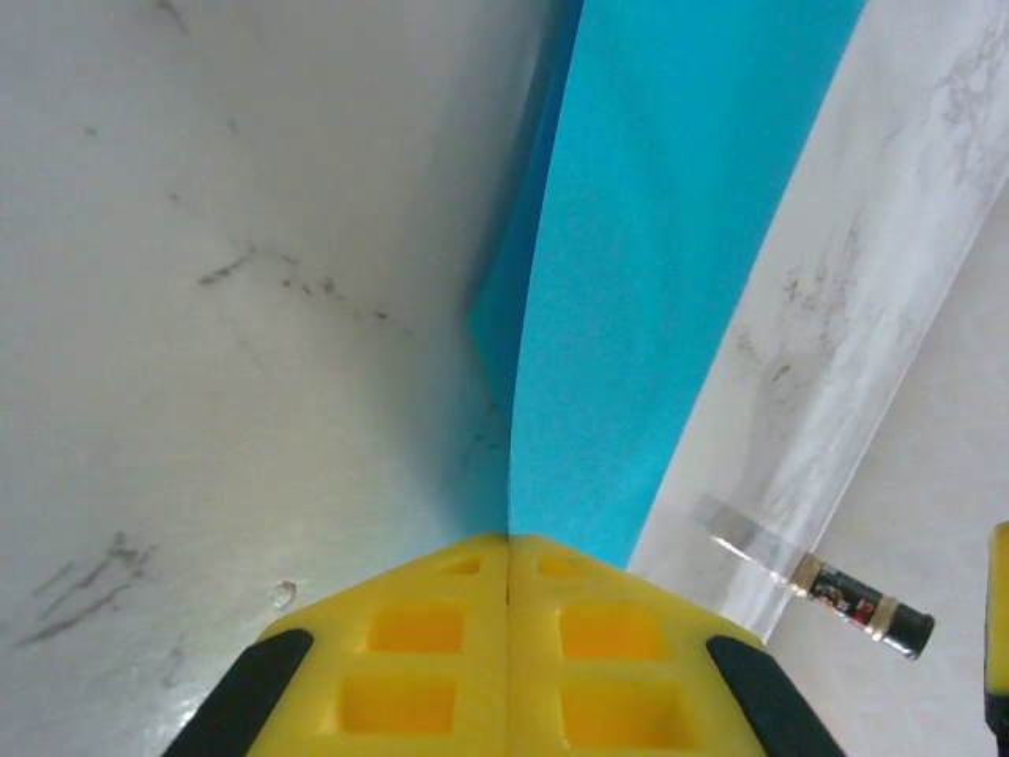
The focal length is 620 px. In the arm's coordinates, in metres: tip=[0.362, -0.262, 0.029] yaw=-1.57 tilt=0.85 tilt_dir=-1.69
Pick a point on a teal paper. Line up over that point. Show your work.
Teal paper: pixel (691, 98)
Where the gripper would land: (435, 513)
Gap right in the picture ≈ 0.061 m
Gap up in the picture ≈ 0.058 m
Picture right, in the arm's axes = (cos(yaw), sin(yaw)) = (cos(-1.57), sin(-1.57)) = (0.001, -1.000)
Picture up, in the arm's axes = (-sin(yaw), cos(yaw)) = (1.000, 0.001)
Move = gap right × picture right + gap up × picture up = 0.061 × (0.001, -1.000) + 0.058 × (1.000, 0.001) = (0.058, -0.061) m
Goal = tip + move = (0.362, -0.262) + (0.058, -0.061) = (0.420, -0.323) m
Distance to move = √(0.058² + (-0.061)²) = 0.084 m
Lined up already (within 0.02 m)? 0.084 ≥ 0.02, so no
